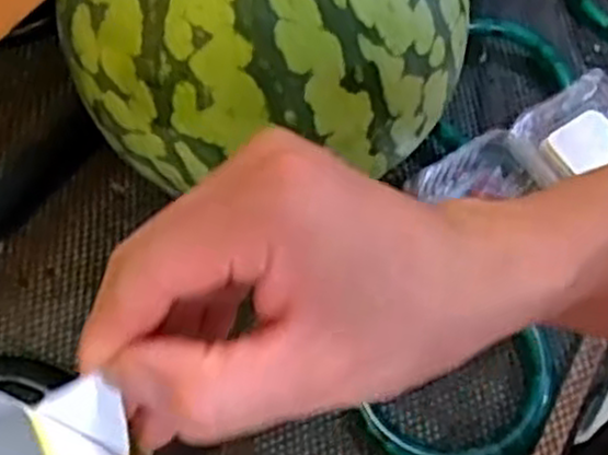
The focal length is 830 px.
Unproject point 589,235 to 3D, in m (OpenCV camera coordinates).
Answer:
(0.103, 0.003, 0.292)

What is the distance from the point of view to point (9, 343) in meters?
0.59

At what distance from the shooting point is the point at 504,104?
681 millimetres

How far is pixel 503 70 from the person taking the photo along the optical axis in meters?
0.71

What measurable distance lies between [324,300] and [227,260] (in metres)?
0.03

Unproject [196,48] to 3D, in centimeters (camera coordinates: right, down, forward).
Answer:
(-5.2, -8.8, 40.4)

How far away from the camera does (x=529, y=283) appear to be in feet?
0.87

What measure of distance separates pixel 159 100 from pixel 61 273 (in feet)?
0.76

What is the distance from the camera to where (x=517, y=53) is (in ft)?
2.34

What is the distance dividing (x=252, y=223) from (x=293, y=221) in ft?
0.03

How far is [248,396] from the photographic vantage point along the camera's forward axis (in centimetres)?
22.6

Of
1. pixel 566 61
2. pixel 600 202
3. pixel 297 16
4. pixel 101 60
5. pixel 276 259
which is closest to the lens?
pixel 276 259

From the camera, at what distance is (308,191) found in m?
0.23

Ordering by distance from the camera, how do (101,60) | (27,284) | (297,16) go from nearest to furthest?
(297,16)
(101,60)
(27,284)

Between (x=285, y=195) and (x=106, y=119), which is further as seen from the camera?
(x=106, y=119)

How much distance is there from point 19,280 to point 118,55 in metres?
0.24

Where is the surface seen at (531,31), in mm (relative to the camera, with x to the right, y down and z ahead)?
(196, -168, 683)

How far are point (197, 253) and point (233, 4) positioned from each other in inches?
8.04

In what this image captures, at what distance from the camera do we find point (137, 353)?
232mm

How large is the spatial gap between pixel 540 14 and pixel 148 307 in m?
0.58

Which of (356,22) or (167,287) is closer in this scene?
(167,287)

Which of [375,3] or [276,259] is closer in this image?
[276,259]

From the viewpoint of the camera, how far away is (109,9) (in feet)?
1.38
